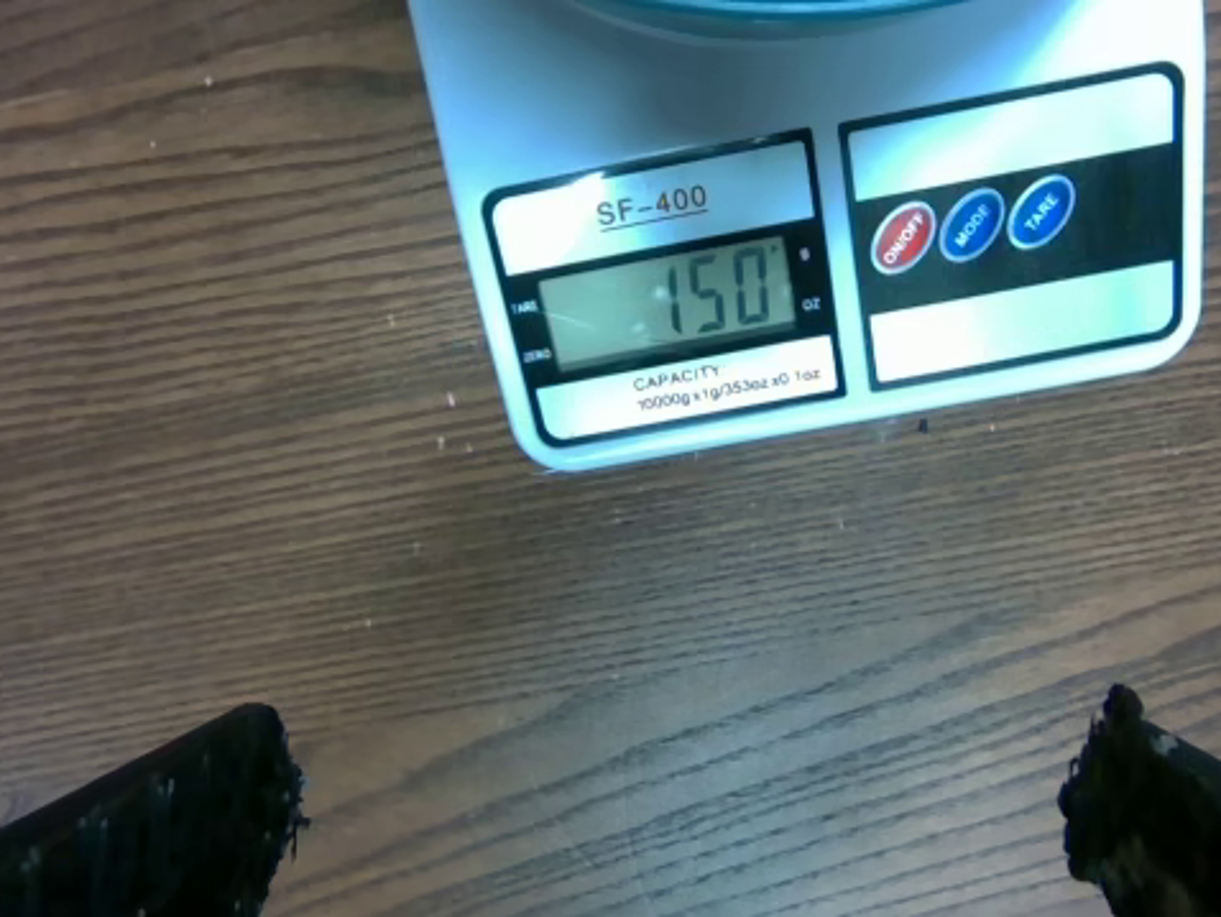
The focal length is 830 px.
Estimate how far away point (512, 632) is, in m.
0.210
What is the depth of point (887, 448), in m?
0.200
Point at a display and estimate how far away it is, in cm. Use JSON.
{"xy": [678, 302], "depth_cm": 17.6}
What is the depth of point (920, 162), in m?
0.168
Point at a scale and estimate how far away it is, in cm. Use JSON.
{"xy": [818, 226], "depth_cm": 17.1}
